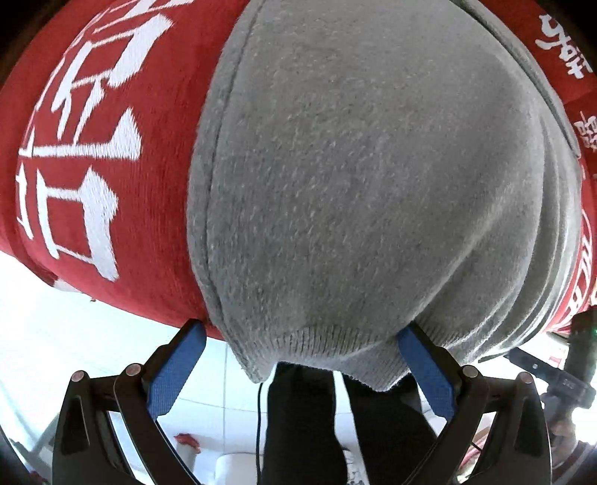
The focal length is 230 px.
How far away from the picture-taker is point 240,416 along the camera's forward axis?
71.0 cm

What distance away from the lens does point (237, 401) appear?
0.681 meters

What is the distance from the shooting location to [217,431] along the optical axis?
703 millimetres

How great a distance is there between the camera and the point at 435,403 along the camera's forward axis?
0.064m

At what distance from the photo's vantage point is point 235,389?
0.673 m

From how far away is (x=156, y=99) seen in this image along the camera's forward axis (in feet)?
0.202

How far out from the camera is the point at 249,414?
0.716 meters
